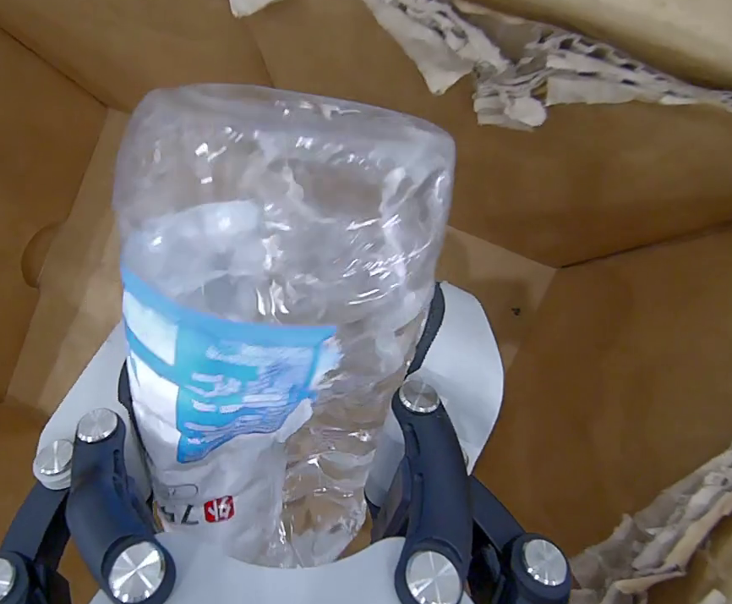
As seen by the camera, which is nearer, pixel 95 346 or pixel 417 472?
pixel 417 472

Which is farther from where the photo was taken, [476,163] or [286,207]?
[476,163]

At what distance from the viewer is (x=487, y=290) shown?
23.4 centimetres

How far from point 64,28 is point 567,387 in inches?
10.01

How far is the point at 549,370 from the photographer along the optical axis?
206 mm

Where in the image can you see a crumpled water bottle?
(281,247)

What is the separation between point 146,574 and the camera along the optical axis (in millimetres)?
52

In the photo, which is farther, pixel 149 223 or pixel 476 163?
pixel 476 163

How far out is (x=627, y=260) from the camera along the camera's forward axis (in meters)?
0.184

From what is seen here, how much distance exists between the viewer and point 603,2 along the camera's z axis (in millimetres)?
77

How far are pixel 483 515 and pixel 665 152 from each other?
9.8cm

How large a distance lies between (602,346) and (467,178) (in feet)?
0.290

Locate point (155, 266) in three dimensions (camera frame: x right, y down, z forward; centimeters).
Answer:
(-3.7, -0.6, 6.4)

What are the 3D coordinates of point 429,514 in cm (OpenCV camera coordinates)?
(1.0, 3.6, 7.0)

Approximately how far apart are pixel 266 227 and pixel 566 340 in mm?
176

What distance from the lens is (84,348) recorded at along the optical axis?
0.780 feet

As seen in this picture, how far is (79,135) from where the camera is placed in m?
0.217

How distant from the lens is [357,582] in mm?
59
